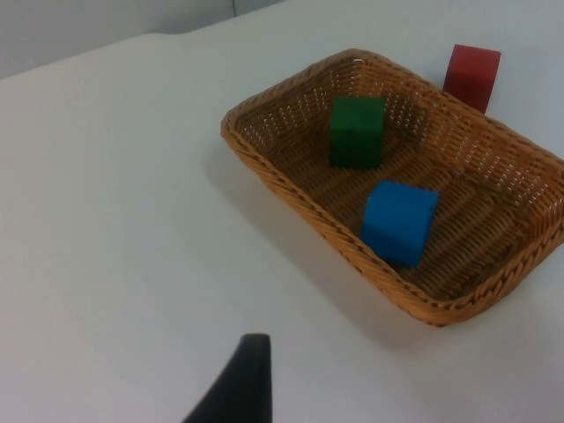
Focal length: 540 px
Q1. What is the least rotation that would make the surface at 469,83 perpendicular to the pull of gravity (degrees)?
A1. 90

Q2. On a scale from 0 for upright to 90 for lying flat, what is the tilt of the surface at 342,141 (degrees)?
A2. 2

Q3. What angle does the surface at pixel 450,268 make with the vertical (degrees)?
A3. 89

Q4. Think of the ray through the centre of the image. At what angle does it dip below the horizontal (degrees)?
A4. 49

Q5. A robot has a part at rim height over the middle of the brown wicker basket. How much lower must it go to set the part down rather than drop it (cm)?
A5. 5.5

